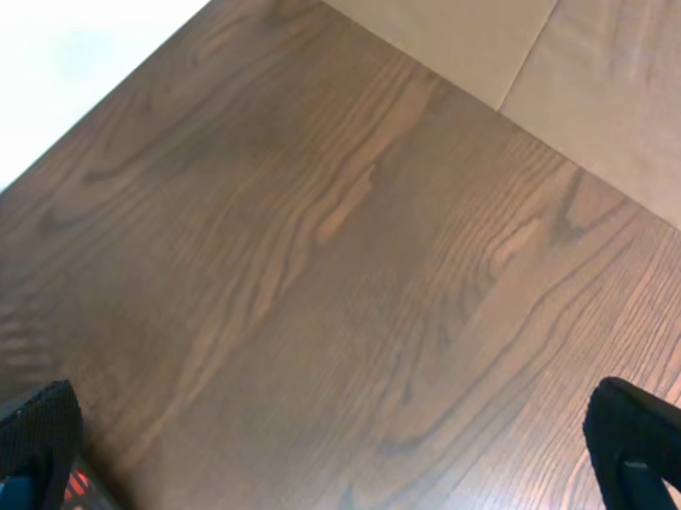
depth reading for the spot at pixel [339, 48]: 0.62 metres.
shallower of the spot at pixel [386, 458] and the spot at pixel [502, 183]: The spot at pixel [386, 458].
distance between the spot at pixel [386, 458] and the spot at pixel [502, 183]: 0.34 metres.
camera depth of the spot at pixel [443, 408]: 0.49 metres.
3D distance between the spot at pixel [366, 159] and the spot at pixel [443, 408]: 0.30 metres.
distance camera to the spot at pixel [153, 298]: 0.52 metres.
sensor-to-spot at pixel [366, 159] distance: 0.57 metres.
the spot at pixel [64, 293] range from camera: 0.52 metres.
